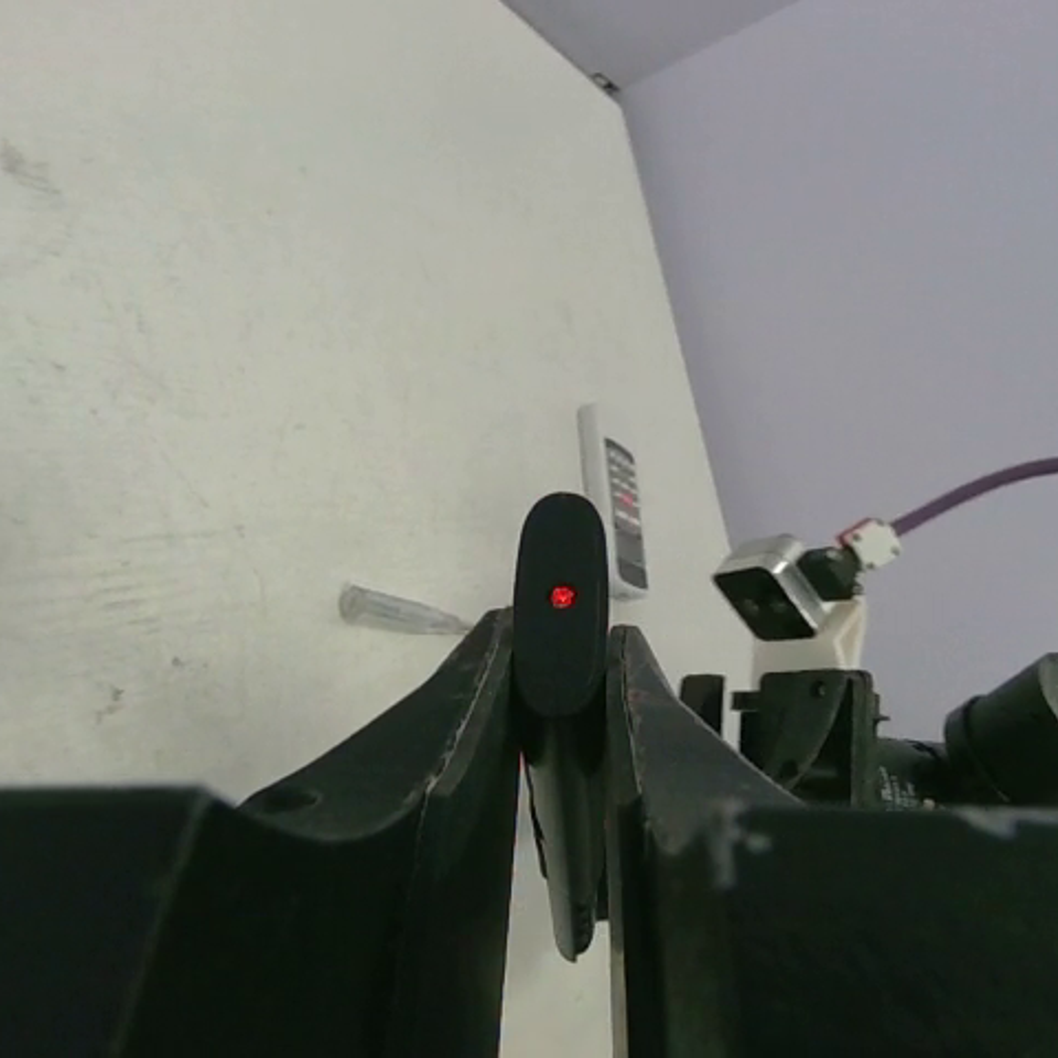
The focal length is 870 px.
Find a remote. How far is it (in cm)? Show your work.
Position in the image: (609, 463)
Edge pixels: (602, 411), (625, 597)
Span in pixels = √((625 − 602)² + (597 − 411)²) = 187 px
Actual span ≈ 13.3 cm
Depth = focal length × actual span ÷ span in pixels = 870 × 13.3 ÷ 187 = 61.9 cm
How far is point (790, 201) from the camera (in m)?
0.804
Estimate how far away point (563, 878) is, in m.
0.159
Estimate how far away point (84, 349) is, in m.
0.282
